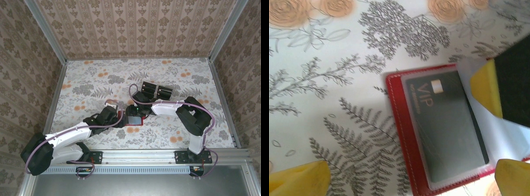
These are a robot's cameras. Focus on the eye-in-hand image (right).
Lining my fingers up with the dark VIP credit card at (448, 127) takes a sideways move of 3.0 centimeters to the right.
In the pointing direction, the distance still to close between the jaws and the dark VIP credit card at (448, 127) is 5.1 centimeters.
